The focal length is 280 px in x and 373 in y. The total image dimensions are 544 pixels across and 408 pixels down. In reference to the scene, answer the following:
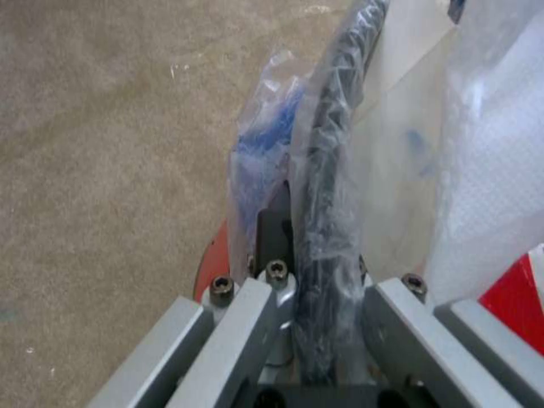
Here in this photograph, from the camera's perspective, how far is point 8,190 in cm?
45.6

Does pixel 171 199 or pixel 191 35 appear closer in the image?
pixel 171 199

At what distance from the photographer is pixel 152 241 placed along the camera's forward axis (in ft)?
1.62

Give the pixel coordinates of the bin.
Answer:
(399, 164)

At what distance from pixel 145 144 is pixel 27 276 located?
259mm

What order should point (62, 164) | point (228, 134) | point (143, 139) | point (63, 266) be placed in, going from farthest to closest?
point (228, 134), point (143, 139), point (62, 164), point (63, 266)

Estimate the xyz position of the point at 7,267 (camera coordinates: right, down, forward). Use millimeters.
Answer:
(-400, 75, 412)

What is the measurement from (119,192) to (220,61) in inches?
15.29

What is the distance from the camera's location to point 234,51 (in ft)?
2.56

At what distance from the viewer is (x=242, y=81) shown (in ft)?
2.42

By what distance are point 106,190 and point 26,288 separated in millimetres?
162

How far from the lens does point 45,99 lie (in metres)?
0.55

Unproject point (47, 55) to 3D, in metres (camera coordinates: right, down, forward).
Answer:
(-0.490, -0.239, 0.593)

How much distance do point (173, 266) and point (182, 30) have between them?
0.52 meters

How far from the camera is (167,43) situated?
0.72 m

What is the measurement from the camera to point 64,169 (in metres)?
0.50

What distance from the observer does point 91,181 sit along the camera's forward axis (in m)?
0.50

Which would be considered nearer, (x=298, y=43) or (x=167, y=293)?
(x=167, y=293)
